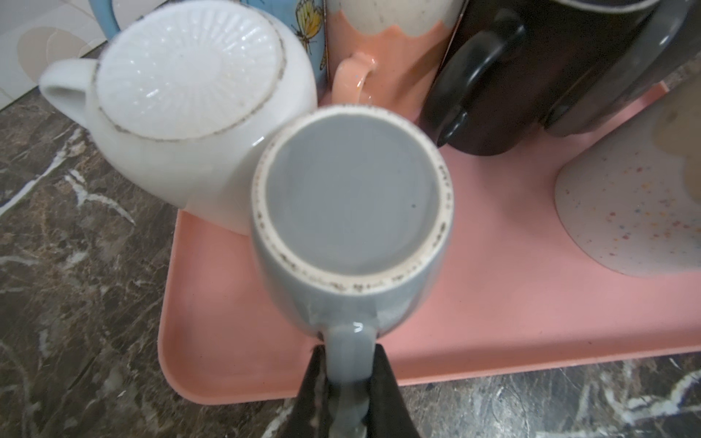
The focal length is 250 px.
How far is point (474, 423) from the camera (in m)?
0.135
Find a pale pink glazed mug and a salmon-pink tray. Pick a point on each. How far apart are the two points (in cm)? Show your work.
Pale pink glazed mug: at (390, 37), depth ~ 14.0 cm
Salmon-pink tray: at (524, 306), depth ~ 15.4 cm
Difference in the image plane ~ 17.2 cm
Depth difference = 15.4 - 14.0 = 1.4 cm
Total distance = sqrt(difference in the image plane**2 + depth difference**2) = sqrt(17.2**2 + 1.4**2) = 17.3 cm
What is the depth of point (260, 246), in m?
0.060
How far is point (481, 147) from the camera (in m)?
0.183
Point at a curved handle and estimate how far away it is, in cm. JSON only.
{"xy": [64, 81], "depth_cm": 10.7}
